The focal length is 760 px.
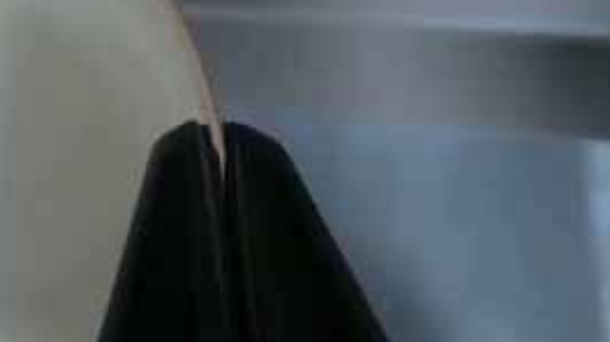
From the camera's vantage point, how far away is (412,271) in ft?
2.608

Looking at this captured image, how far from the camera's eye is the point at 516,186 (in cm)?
79.0

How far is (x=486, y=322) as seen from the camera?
77.4cm

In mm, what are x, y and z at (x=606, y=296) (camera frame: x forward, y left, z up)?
(758, -271, -116)

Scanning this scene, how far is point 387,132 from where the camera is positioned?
81.9cm

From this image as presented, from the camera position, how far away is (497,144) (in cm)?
80.2

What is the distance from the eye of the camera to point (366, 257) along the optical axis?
0.804 metres

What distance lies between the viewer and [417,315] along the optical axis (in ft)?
2.586

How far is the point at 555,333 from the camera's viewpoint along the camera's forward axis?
76.1cm

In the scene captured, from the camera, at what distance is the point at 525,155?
0.794 metres
